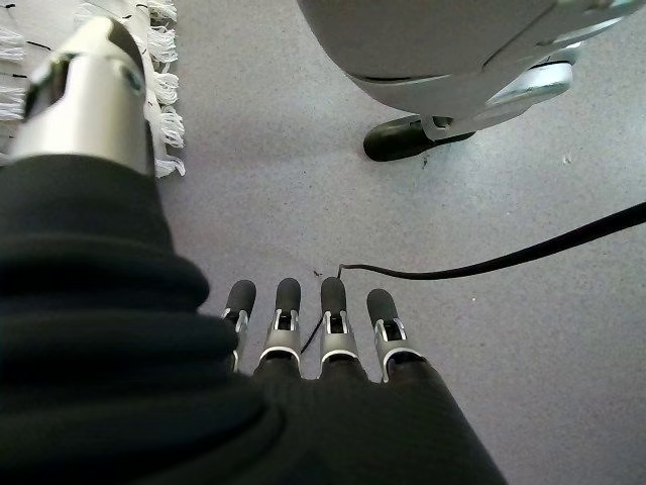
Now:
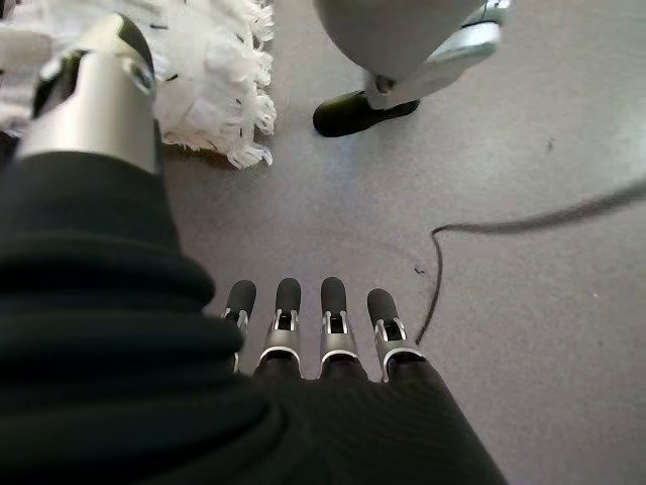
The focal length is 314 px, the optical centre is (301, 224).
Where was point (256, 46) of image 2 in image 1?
[157, 70]
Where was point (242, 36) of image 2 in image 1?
hidden
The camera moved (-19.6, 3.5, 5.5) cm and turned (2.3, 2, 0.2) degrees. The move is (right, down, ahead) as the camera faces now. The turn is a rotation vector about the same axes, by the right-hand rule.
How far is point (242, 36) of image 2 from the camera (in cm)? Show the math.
Match in image 1: hidden, so can't triangulate
Depth ≈ 45.0 cm
